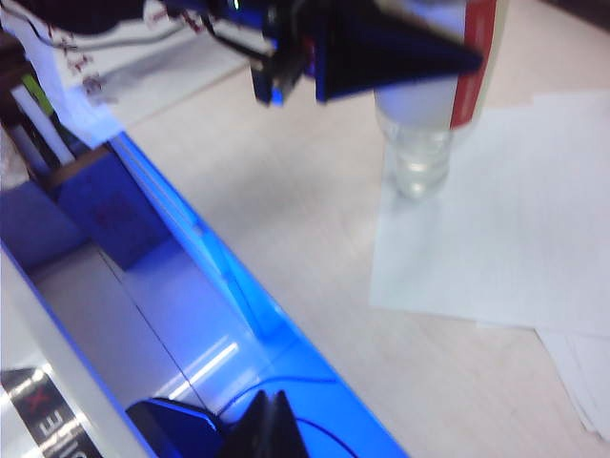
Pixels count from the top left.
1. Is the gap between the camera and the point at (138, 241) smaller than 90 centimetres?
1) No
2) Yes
1
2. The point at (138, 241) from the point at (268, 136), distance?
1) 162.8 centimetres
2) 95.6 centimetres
2
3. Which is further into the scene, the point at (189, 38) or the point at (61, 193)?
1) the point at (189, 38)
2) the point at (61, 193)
2
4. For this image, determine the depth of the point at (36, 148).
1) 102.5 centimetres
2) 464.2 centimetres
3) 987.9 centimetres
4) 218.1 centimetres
1
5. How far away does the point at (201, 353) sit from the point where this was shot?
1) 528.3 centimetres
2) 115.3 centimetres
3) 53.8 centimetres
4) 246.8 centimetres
2
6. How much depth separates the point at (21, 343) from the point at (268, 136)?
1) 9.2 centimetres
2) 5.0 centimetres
1
